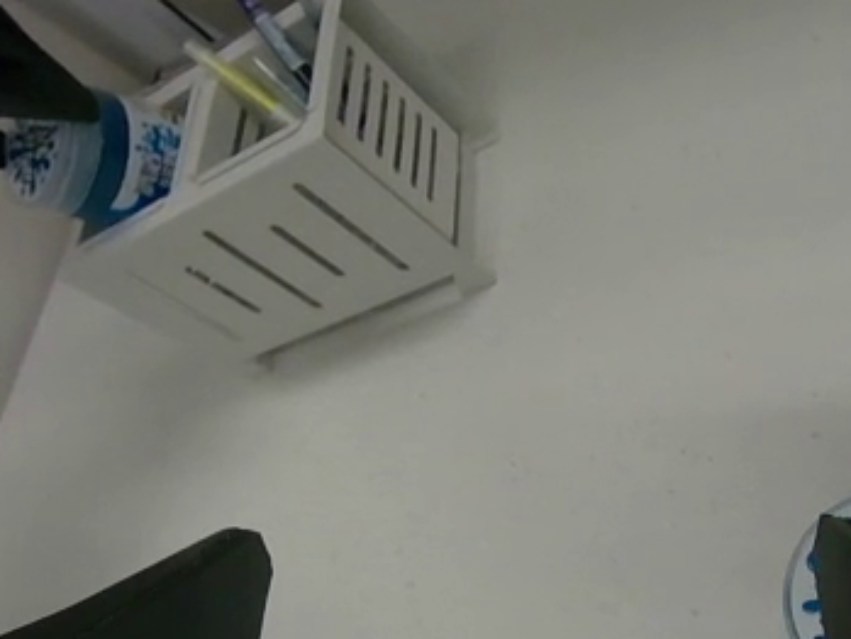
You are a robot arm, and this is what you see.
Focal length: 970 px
Is the organizer near column 288, row 230 still farther away than 13 centimetres along the line the tool tip is pointing?
A) No B) Yes
B
In image terms, is the organizer near column 288, row 230 left of the end effector?
A) Yes B) No
A
